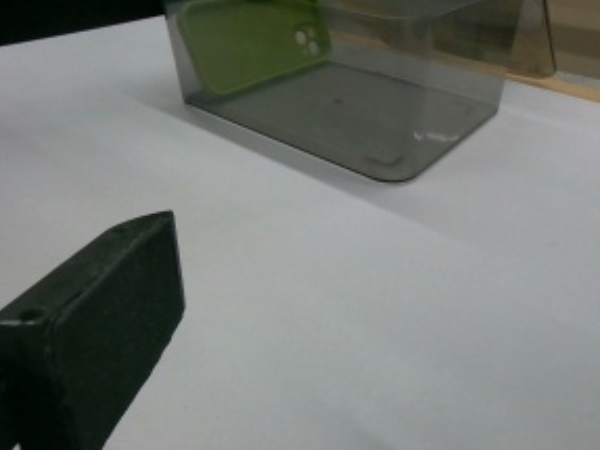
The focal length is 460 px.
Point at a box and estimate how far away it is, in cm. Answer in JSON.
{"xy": [348, 53], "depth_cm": 24.8}
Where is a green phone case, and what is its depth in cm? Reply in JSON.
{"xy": [254, 34], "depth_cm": 28.8}
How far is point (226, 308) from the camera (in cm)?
19.7
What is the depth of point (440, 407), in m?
0.161
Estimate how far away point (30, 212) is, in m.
0.252
